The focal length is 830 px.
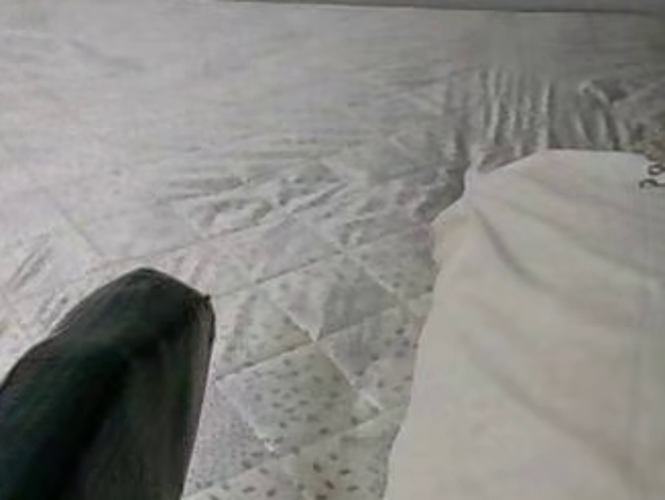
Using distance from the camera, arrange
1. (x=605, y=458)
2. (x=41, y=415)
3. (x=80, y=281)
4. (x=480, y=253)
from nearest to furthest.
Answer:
1. (x=41, y=415)
2. (x=605, y=458)
3. (x=480, y=253)
4. (x=80, y=281)

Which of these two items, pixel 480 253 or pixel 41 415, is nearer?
pixel 41 415

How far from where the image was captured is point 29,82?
1.206 metres

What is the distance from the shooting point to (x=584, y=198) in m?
0.605

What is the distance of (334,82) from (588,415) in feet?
2.714

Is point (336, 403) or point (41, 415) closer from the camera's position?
point (41, 415)

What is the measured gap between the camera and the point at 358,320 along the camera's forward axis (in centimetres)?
73.9

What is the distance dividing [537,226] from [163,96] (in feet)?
2.318

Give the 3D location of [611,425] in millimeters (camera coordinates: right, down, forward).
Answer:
(142, 90, 408)

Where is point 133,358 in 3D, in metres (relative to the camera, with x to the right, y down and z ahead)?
(-0.018, 0.010, 0.077)

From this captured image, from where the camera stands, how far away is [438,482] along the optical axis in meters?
0.413

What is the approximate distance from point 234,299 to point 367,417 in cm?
19.2

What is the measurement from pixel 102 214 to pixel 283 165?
0.209 meters

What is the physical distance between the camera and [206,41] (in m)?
1.307

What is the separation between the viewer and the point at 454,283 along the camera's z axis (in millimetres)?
564

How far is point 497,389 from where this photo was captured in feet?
1.427

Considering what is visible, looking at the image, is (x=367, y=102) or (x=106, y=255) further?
(x=367, y=102)

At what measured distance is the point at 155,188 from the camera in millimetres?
945

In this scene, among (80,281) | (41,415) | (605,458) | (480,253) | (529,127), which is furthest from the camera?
(529,127)

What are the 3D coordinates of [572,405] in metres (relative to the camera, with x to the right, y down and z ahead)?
(0.125, 0.081, 0.419)

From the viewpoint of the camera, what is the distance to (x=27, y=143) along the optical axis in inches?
41.29

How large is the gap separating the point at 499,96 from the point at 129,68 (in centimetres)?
53.3

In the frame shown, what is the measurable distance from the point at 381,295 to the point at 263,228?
0.166 meters
